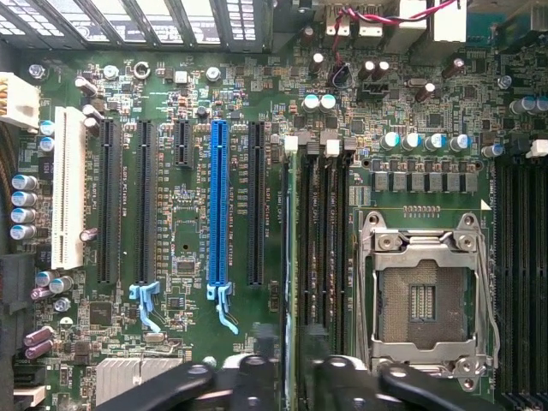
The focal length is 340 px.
Query: how far the CPU socket at pixel (425,300) from the spot at pixel (82,122)
No need to be exact. Spell it out.
Result: two hundred twenty millimetres
Query: how far the spot at pixel (184,104) from the ram at pixel (291,257)
No need to be exact. Spell it out.
Result: one hundred seven millimetres
Query: how far the spot at pixel (431,245) from the spot at pixel (30,177)
No need to be exact. Spell it out.
Result: two hundred thirty millimetres
Query: how far the spot at pixel (278,247) from the spot at pixel (325,287)
No need to be exact. Spell it out.
Result: thirty-five millimetres
Query: Quick one: depth of the CPU socket at pixel (425,300)? No need to be exact. Spell it out.
Result: one hundred ninety-six millimetres
